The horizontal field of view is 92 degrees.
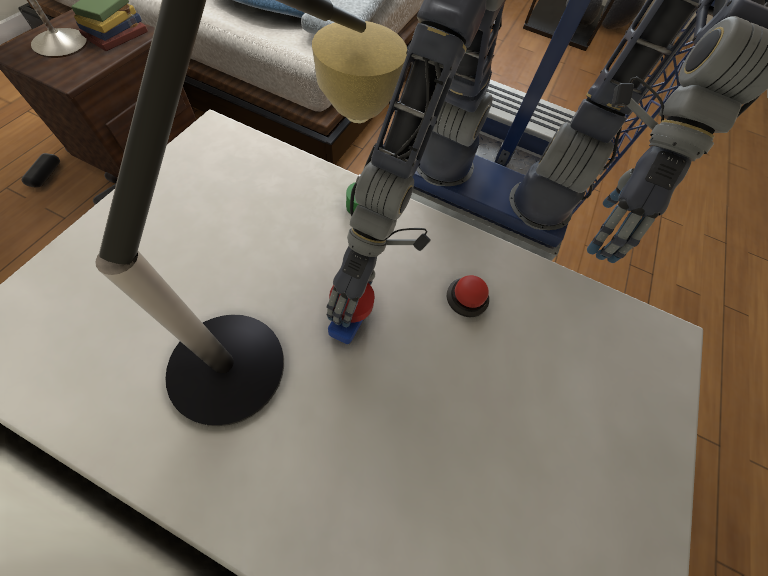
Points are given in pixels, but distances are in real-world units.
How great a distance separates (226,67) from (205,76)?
169 mm

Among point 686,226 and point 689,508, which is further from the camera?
point 686,226

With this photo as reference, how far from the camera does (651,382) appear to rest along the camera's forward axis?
28.75 inches

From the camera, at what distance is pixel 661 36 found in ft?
2.052

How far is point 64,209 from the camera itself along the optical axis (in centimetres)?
189.2

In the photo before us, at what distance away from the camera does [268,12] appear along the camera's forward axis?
1939 millimetres

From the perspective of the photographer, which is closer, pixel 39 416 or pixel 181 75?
pixel 181 75

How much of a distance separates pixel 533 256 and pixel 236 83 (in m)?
1.976

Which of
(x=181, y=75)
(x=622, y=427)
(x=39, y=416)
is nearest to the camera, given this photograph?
(x=181, y=75)

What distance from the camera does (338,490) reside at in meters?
0.593

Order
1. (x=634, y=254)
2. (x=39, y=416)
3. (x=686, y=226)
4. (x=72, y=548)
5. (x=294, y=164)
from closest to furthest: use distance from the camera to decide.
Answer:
1. (x=72, y=548)
2. (x=39, y=416)
3. (x=294, y=164)
4. (x=634, y=254)
5. (x=686, y=226)

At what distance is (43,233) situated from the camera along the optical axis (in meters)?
1.817

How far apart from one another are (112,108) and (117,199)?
1827 millimetres

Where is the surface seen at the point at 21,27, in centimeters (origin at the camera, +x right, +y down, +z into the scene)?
(-244.0, -175.4, 248.9)

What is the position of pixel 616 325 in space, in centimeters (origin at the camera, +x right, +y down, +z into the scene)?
(49.3, 7.9, 78.3)

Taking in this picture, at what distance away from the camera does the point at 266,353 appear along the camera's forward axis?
2.191 ft

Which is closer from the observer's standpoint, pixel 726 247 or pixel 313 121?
pixel 313 121

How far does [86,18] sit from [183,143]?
125.3cm

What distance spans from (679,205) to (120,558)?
2.998 metres

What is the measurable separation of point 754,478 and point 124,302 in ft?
7.874

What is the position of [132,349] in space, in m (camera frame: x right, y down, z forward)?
(-0.453, 0.111, 0.666)

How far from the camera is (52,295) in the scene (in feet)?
2.294

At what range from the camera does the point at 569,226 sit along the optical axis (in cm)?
215.7
